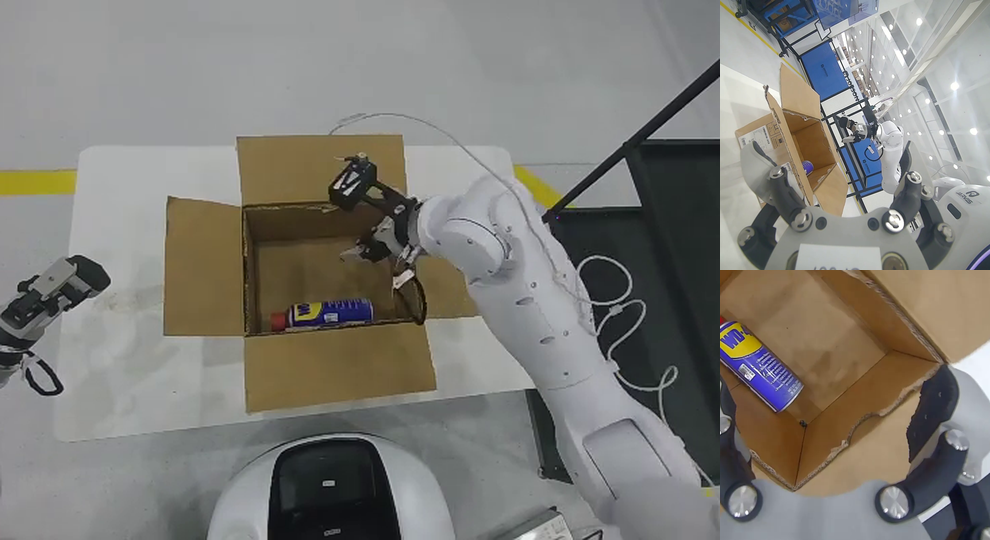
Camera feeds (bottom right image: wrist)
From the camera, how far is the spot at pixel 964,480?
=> around 0.087 m
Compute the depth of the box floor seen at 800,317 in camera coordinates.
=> around 0.318 m
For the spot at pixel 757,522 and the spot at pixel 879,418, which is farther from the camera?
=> the spot at pixel 879,418
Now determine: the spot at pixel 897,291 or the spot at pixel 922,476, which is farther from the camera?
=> the spot at pixel 897,291
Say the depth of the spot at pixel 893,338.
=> around 0.281 m
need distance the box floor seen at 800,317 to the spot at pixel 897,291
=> around 0.201 m
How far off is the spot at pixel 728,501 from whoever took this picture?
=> around 0.058 m
